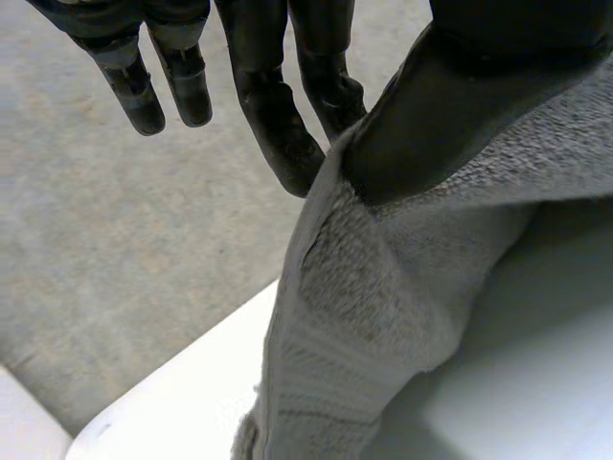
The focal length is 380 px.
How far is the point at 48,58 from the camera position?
0.557 m

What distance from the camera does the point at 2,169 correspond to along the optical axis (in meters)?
0.547

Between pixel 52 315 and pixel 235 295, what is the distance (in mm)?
282

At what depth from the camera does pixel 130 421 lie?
0.514 meters

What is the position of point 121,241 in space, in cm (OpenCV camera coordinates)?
(-29.9, 1.4, 60.2)

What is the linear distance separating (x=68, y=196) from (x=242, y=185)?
0.270m

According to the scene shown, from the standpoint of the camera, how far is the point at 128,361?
61.5cm

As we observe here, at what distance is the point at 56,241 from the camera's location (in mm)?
573

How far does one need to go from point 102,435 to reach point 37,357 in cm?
16.8

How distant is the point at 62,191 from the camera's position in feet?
1.877

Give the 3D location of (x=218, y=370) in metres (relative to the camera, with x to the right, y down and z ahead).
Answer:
(-0.119, 0.184, 0.502)

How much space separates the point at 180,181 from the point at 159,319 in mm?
233

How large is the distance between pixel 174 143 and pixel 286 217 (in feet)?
0.744

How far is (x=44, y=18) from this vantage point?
1.815 ft

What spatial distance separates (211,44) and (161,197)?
0.889ft

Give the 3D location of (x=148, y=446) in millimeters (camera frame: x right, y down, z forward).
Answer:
(-187, 251, 439)

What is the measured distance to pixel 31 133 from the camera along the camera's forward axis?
0.555 meters

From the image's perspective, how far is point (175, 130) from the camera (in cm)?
61.8
